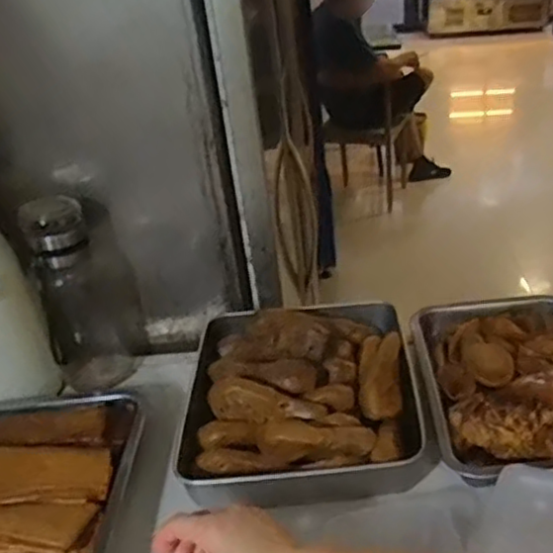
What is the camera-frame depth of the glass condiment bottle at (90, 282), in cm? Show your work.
Edge pixels: (61, 194), (113, 387)
True size across the view ≈ 24.0 cm
Apparent size = sqrt((113 - 61)^2 + (387 - 194)^2) = 200 px
Focal length ≈ 690 px
Distance = focal length * true size / apparent size = 690 * 24.0 / 200 = 82.8 cm
